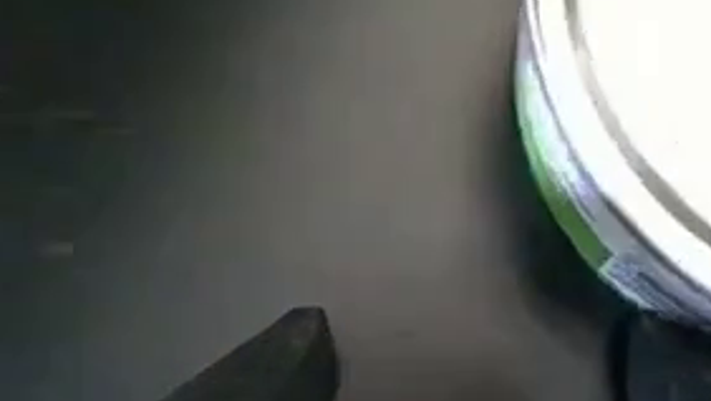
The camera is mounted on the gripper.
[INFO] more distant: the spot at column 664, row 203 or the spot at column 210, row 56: the spot at column 210, row 56
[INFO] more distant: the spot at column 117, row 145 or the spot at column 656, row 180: the spot at column 117, row 145
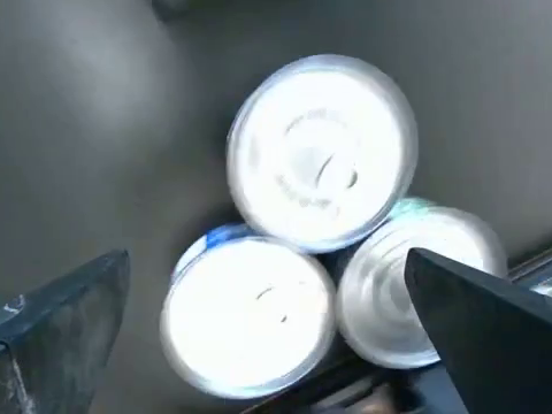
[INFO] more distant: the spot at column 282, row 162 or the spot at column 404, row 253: the spot at column 404, row 253
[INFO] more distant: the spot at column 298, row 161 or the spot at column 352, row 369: the spot at column 352, row 369
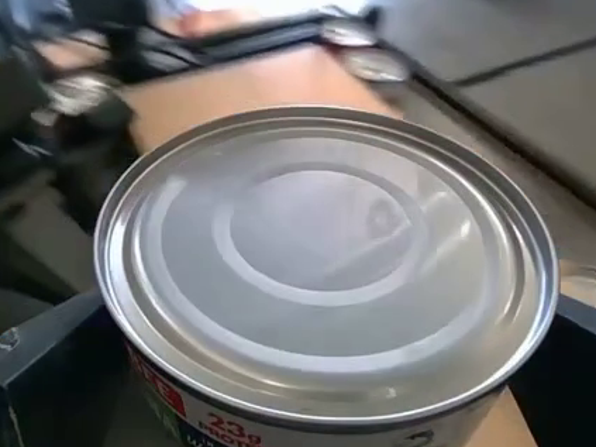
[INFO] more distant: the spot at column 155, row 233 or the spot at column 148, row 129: the spot at column 148, row 129
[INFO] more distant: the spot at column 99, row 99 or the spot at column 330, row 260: the spot at column 99, row 99
